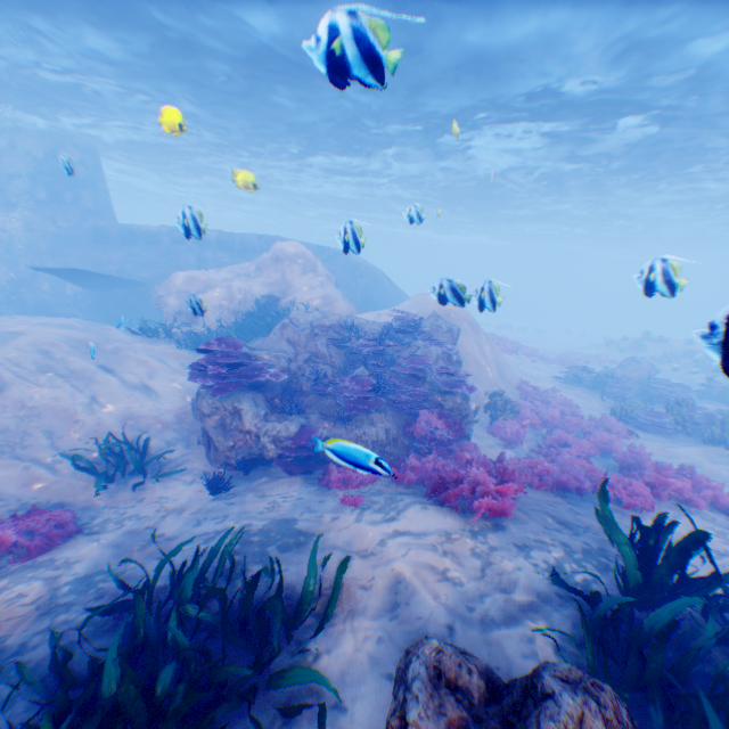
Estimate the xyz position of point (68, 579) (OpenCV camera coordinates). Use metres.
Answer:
(-3.80, 2.76, 4.69)

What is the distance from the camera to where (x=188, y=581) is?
381 cm

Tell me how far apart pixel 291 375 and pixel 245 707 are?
24.2 feet

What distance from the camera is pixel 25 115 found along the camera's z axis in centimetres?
2302

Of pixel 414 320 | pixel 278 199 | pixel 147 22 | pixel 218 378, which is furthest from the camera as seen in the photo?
pixel 278 199

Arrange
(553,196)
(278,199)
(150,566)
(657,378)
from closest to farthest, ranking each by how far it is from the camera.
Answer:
(150,566)
(657,378)
(553,196)
(278,199)

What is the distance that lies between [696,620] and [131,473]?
941 cm

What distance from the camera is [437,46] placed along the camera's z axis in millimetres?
12906

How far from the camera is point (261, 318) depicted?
14.6 metres

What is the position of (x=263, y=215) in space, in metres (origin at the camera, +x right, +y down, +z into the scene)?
(-14.95, -22.05, 54.06)

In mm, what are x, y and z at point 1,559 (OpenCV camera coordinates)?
(-5233, 2818, 5258)

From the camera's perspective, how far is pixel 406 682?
2332 mm

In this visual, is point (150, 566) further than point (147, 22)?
No

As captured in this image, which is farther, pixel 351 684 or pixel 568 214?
pixel 568 214

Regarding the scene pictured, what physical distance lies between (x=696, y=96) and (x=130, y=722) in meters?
23.2

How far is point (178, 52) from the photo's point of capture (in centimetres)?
1476

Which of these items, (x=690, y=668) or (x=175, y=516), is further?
(x=175, y=516)

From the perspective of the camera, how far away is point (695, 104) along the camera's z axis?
15.0m

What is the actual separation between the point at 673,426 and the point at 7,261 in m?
31.2

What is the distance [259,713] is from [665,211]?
42.6m

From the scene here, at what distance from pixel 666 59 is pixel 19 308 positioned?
30.0 metres

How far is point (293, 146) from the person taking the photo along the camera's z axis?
24.1m

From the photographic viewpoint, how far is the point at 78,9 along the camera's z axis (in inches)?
501
